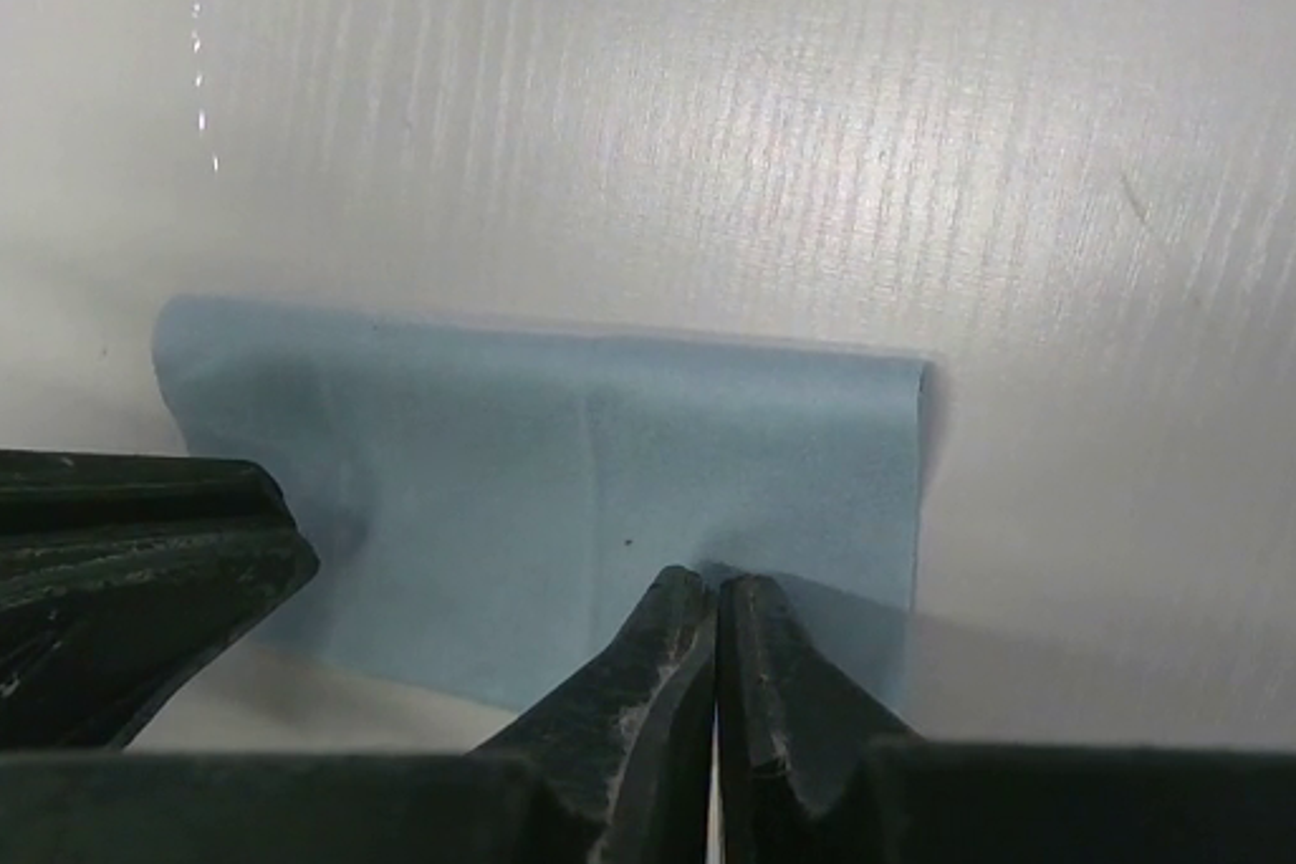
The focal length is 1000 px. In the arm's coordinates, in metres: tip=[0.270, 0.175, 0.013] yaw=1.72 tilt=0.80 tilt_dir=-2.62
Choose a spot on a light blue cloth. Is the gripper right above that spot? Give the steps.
Light blue cloth: pixel (491, 483)
Where the gripper would land: (730, 590)
Offset right in the picture: about -0.042 m
Offset up in the picture: about 0.014 m
Picture right, in the arm's axes = (cos(yaw), sin(yaw)) = (cos(1.72), sin(1.72)) = (-0.149, 0.989)
Picture up, in the arm's axes = (-sin(yaw), cos(yaw)) = (-0.989, -0.149)
Move = offset right * picture right + offset up * picture up = -0.042 * (-0.149, 0.989) + 0.014 * (-0.989, -0.149) = (-0.008, -0.044) m
New position = tip + move = (0.270, 0.175) + (-0.008, -0.044) = (0.262, 0.131) m
Distance to move = sqrt((-0.008)^2 + (-0.044)^2) = 0.045 m
Lined up (within 0.02 m)? 0.045 >= 0.02, so no
